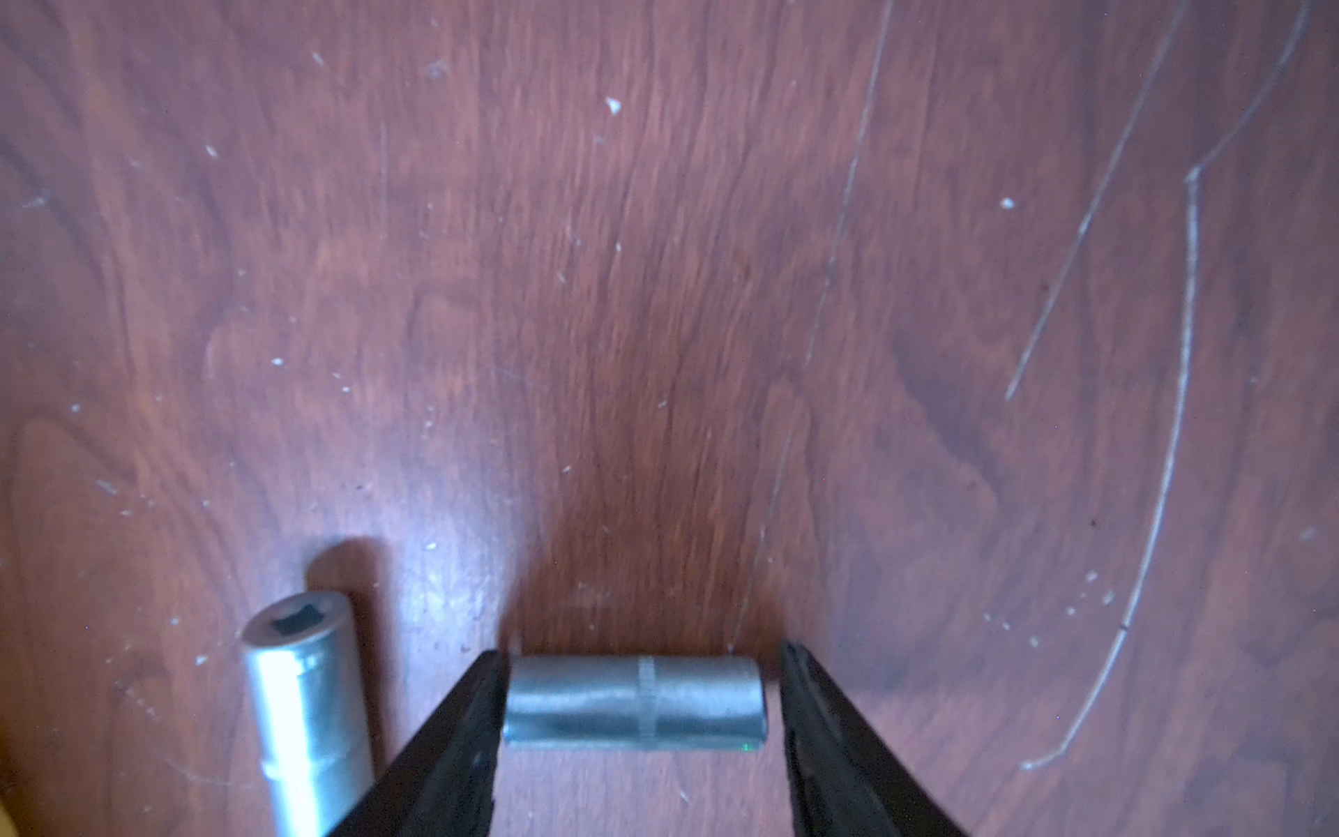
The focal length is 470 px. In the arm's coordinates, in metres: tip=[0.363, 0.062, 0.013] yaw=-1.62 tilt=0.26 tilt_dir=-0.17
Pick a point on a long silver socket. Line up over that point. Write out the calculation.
Long silver socket: at (300, 640)
Going straight down, the gripper lands at: (655, 681)
Gap right in the image ≈ -0.063 m
Gap up in the image ≈ 0.015 m
Image right, in the arm's axes = (cos(yaw), sin(yaw)) = (cos(-1.62), sin(-1.62)) = (-0.049, -0.999)
Image up, in the arm's axes = (-sin(yaw), cos(yaw)) = (0.999, -0.049)
Move = gap right · image right + gap up · image up = -0.063 · (-0.049, -0.999) + 0.015 · (0.999, -0.049) = (0.018, 0.062) m
New position = tip + move = (0.363, 0.062) + (0.018, 0.062) = (0.381, 0.124) m
Length of the move = √(0.018² + 0.062²) = 0.065 m
Lined up already (within 0.02 m)? 0.065 ≥ 0.02, so no
